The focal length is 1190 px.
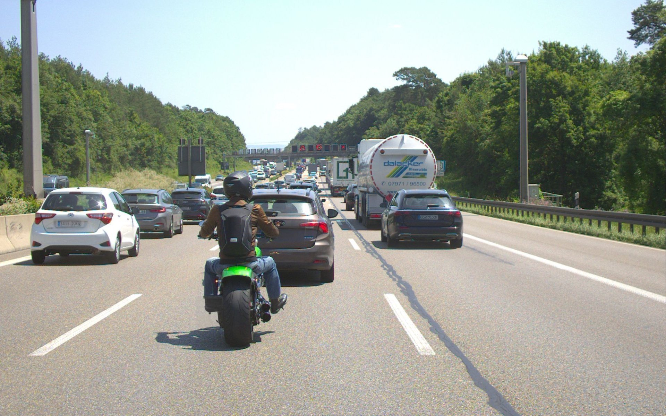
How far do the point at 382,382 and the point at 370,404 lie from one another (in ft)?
3.29

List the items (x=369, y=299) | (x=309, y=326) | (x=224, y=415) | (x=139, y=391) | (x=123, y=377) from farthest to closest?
1. (x=369, y=299)
2. (x=309, y=326)
3. (x=123, y=377)
4. (x=139, y=391)
5. (x=224, y=415)

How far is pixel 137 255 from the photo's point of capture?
83.4ft

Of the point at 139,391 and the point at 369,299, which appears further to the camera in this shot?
the point at 369,299

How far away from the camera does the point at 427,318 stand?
13.8 meters

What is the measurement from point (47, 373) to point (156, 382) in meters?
0.99

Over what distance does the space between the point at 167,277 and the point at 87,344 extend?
8.28m

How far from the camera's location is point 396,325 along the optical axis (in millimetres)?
13174

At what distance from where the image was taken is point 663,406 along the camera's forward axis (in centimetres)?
828

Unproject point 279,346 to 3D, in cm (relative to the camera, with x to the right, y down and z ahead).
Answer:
(-48, 135, 1129)

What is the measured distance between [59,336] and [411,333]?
11.8 feet

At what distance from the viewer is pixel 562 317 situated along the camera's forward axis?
46.1ft

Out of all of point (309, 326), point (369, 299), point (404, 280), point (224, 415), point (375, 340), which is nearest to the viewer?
point (224, 415)

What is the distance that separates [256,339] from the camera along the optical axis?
1070cm

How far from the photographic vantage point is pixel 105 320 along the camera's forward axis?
43.7 feet

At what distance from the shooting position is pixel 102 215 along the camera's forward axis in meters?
22.6

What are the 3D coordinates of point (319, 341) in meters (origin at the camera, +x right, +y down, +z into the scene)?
(-0.11, 1.34, 11.64)

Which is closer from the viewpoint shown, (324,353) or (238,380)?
(238,380)

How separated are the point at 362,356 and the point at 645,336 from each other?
336cm

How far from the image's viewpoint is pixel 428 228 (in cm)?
2860

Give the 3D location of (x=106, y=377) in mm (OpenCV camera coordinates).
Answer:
(-1793, 1376, 9503)

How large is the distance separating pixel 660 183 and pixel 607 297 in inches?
1954
